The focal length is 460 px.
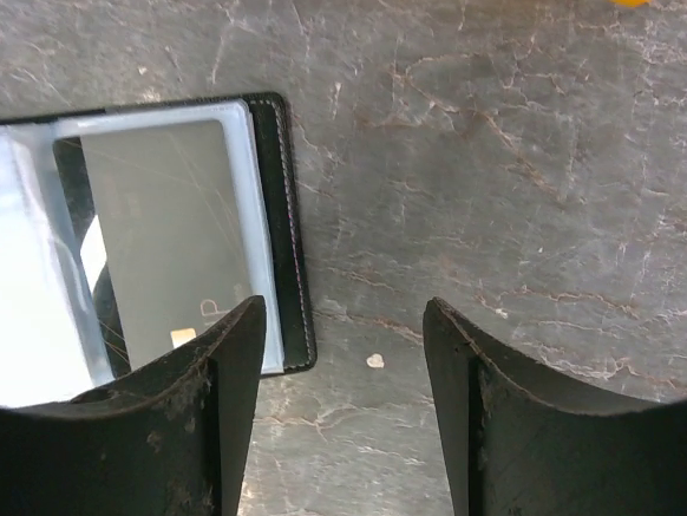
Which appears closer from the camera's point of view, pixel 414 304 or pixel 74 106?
pixel 74 106

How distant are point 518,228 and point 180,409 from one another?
0.148 meters

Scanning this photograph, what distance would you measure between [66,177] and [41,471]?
0.428ft

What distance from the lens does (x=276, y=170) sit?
163 mm

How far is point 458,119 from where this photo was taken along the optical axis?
16.9 centimetres

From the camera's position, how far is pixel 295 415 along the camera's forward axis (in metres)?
0.189

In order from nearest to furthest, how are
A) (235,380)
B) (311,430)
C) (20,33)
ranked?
1. (235,380)
2. (20,33)
3. (311,430)

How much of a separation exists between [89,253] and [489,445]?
139 mm

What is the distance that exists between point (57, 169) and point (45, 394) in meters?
0.081

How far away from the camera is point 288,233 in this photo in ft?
0.557

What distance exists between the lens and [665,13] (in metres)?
0.169

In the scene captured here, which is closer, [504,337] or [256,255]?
[256,255]

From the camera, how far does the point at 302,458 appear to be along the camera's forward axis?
194mm

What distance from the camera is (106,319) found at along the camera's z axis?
16.3cm

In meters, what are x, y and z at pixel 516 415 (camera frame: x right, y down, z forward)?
(0.026, 0.024, 0.070)

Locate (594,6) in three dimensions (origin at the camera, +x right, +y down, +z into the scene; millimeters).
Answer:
(92, -92, 165)

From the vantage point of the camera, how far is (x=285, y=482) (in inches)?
7.70

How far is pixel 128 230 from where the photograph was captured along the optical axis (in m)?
0.157

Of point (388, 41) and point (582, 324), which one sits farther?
point (582, 324)

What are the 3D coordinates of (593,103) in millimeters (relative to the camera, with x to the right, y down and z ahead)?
(95, -59, 173)

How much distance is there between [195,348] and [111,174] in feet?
0.274

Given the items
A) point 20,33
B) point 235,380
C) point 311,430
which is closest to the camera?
point 235,380

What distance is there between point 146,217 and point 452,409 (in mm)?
115
